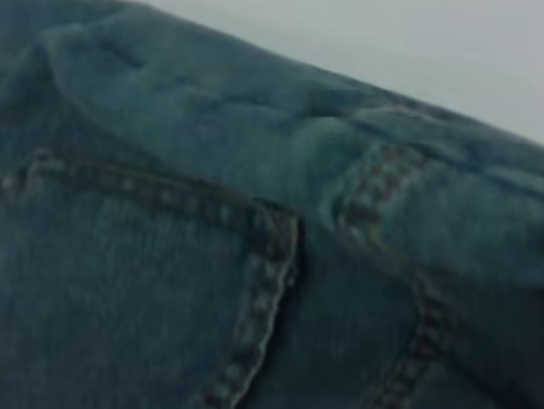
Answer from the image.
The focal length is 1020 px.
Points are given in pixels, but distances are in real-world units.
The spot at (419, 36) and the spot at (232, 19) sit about 2.7 inches from each other.
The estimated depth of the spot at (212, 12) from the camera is 14.3 inches.
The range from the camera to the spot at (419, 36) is 12.9 inches.
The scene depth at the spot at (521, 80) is 12.1 inches.
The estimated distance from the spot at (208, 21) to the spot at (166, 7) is 0.8 inches.
